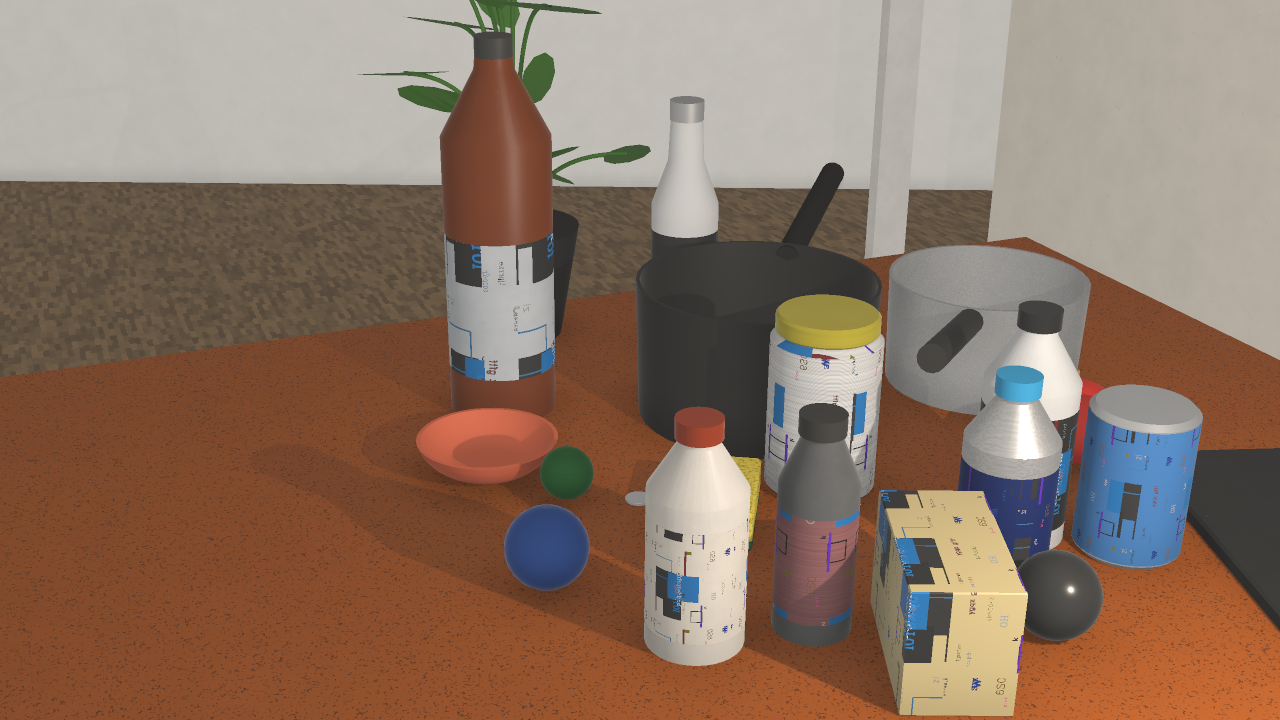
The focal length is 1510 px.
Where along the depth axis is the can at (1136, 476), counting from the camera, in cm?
101.0
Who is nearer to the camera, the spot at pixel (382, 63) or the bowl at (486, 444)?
bowl at (486, 444)
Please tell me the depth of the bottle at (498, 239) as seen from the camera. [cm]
118.2
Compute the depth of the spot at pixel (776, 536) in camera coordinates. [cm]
94.5
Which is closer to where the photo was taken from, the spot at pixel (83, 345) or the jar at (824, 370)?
jar at (824, 370)
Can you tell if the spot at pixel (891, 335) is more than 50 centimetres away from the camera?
yes
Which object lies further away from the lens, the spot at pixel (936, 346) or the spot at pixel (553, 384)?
spot at pixel (553, 384)
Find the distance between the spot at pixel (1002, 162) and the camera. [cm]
302.2
